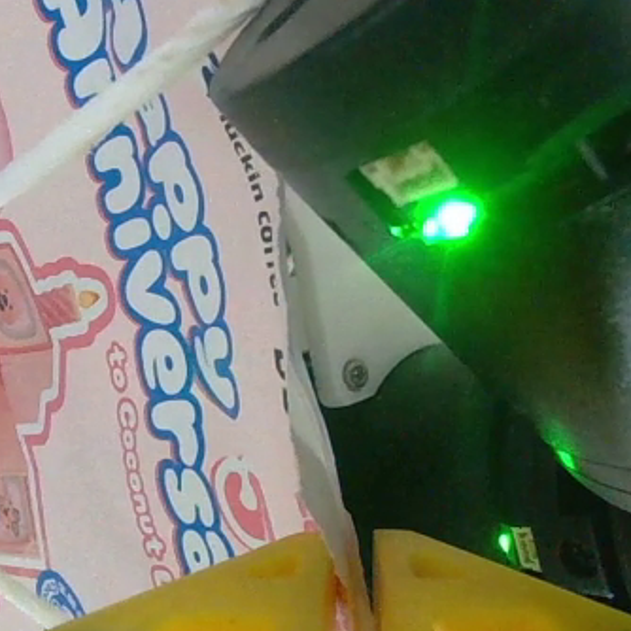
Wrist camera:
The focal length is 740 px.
Should the hand be moved left or right to match up with the paper bag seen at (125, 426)?
left
Tell me how much farther the gripper must advance to line up with the paper bag. I need it in inches. Just the number.
1.8
